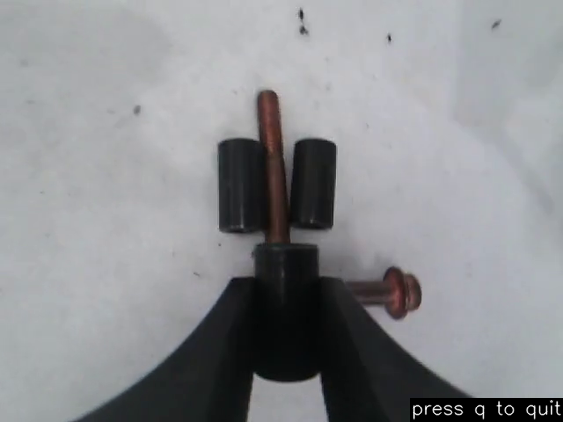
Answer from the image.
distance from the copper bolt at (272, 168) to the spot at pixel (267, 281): 67 mm
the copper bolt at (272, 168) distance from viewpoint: 165 mm
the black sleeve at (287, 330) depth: 103 mm
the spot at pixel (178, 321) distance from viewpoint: 162 mm
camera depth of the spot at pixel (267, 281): 105 mm
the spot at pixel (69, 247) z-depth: 153 mm
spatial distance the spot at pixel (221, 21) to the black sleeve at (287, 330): 132 mm
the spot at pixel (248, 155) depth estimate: 159 mm
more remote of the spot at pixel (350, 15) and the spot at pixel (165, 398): The spot at pixel (350, 15)
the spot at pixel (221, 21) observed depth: 180 mm
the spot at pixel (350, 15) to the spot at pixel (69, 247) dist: 151 mm
